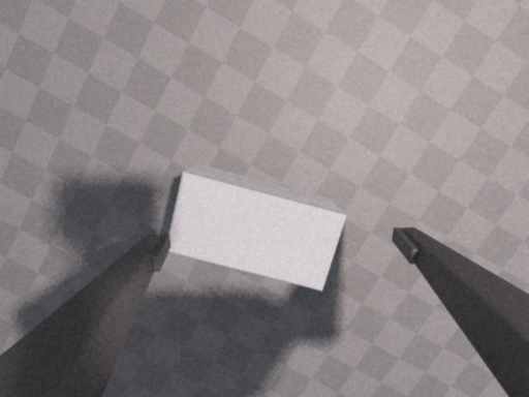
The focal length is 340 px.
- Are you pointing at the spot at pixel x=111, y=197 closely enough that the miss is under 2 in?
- nope
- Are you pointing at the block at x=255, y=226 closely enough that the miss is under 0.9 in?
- yep
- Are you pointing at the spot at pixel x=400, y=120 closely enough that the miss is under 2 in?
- nope
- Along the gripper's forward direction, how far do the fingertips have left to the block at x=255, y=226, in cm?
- approximately 2 cm
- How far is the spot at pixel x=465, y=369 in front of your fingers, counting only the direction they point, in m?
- approximately 0.03 m
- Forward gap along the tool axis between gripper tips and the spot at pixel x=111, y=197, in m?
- approximately 0.06 m
